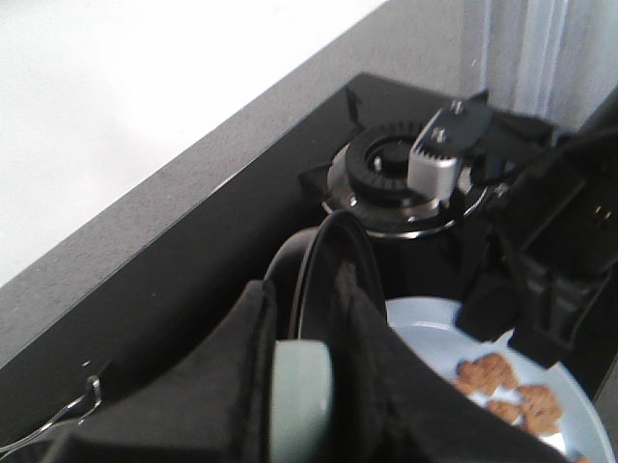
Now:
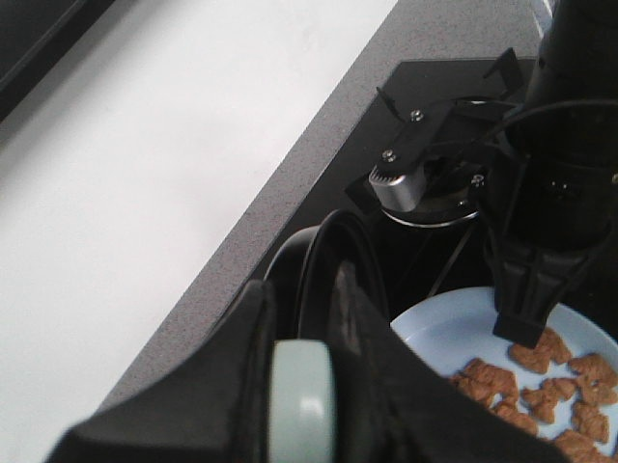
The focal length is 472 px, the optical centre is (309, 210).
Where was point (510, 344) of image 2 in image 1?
[462, 362]
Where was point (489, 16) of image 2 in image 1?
[451, 59]
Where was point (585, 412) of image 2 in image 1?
hidden
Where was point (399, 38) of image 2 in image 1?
[361, 50]
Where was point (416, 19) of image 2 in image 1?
[380, 39]
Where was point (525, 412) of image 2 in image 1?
hidden
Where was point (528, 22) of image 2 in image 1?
[488, 75]
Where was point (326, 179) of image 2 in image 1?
[265, 161]
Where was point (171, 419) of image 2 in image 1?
on the gripper
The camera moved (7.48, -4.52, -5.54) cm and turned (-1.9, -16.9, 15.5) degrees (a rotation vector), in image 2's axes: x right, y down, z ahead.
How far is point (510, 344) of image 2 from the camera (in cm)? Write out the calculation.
Match in image 1: (462, 362)
Lens distortion: small
Without the rotation = (462, 362) rotated by (1.9, 16.9, -15.5) degrees = (675, 295)
Parallax in x = 675 - 510 = 165 px
Pixels from centre = 675 - 309 = 366 px
Depth = (focal length * move right - pixels from centre * move ahead) / parallax = (472 * 7.48 - 366 * (-5.54)) / 165 = (3530.56 - (-2027.64)) / 165 = 5558.2 / 165 = 33.7 cm
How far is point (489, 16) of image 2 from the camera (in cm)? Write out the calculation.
Match in image 1: (451, 59)
Lens distortion: small
Without the rotation = (451, 59) rotated by (1.9, 16.9, -15.5) degrees = (566, -38)
Parallax in x = 566 - 489 = 77 px
Pixels from centre = 566 - 309 = 257 px
Depth = (focal length * move right - pixels from centre * move ahead) / parallax = (472 * 7.48 - 257 * (-5.54)) / 77 = (3530.56 - (-1423.78)) / 77 = 4954.34 / 77 = 64.3 cm
